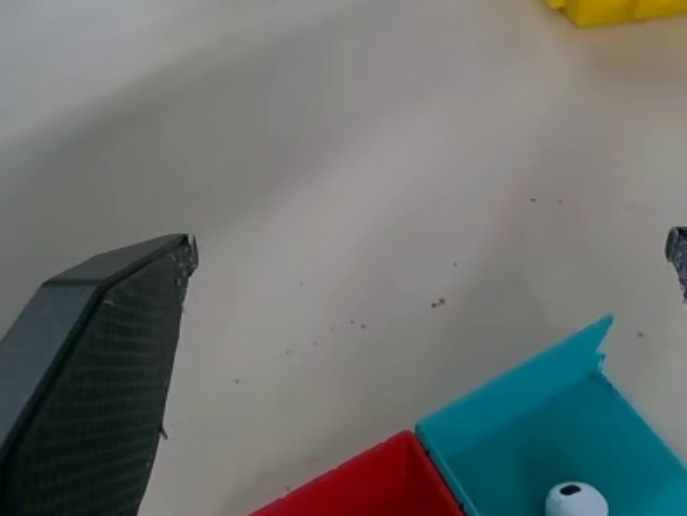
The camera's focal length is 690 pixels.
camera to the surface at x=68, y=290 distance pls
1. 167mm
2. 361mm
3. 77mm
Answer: 3.
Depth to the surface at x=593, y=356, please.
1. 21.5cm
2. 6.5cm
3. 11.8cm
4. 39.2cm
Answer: 1.
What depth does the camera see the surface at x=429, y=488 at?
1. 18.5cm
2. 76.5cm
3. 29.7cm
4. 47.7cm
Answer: 1.
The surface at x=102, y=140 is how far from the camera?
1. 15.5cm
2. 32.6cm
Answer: 2.
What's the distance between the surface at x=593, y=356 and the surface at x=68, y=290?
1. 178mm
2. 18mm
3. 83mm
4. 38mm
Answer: 1.
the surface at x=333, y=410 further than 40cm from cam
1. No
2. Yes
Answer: 1.
